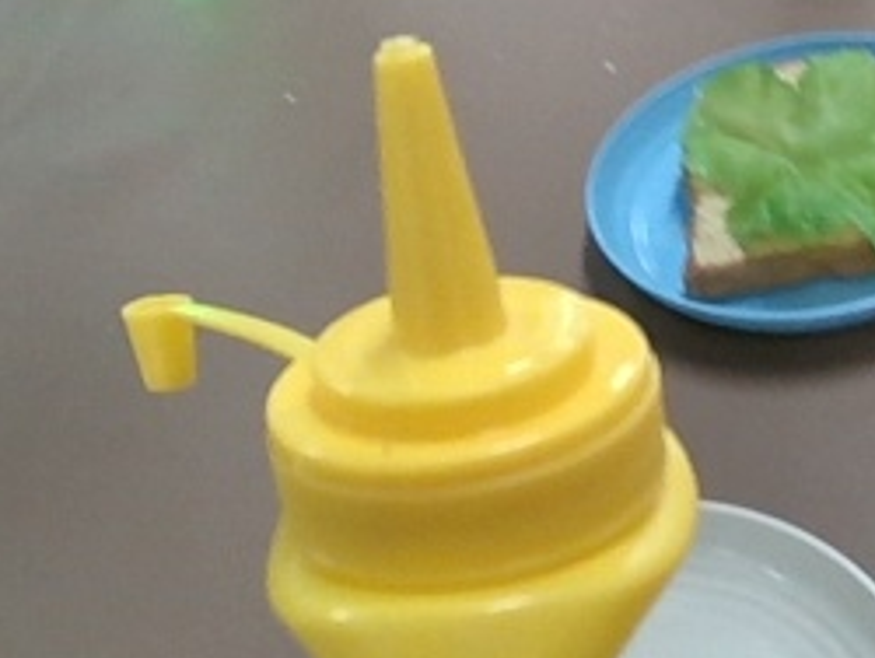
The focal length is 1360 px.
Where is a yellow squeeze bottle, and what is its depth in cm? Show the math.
Location: (477, 460)
Edges: (300, 635), (690, 470)
Span in pixels = √((690 - 300)² + (635 - 470)²) = 423 px
Real span ≈ 3.9 cm
Distance = focal length × real span / span in pixels = 1360 × 3.9 / 423 = 12.5 cm
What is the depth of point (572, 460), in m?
0.12
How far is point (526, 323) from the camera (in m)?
0.13
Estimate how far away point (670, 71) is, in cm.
72.4
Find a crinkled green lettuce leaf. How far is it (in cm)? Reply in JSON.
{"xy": [834, 152], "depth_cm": 57.8}
